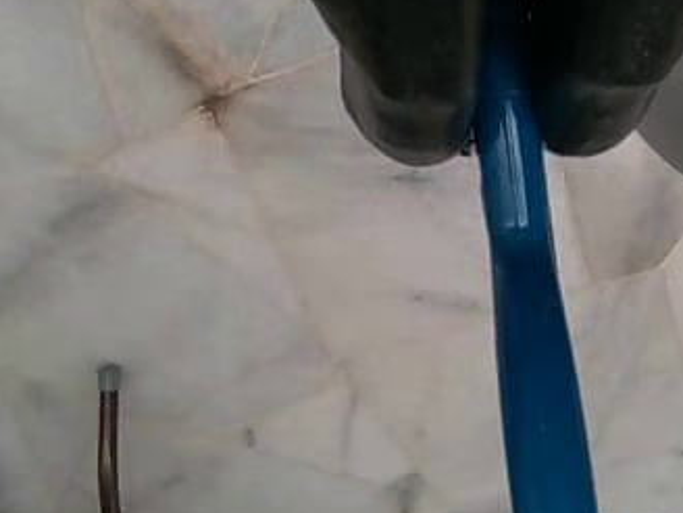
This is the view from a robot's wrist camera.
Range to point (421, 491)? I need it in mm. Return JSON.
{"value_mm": 1104}
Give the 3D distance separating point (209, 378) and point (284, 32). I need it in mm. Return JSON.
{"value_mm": 418}
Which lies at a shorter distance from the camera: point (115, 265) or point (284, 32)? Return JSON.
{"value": "point (284, 32)"}
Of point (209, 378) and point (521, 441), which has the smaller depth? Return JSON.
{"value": "point (521, 441)"}
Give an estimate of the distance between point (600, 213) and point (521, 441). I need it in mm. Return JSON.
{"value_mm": 856}
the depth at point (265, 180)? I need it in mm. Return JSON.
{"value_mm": 862}
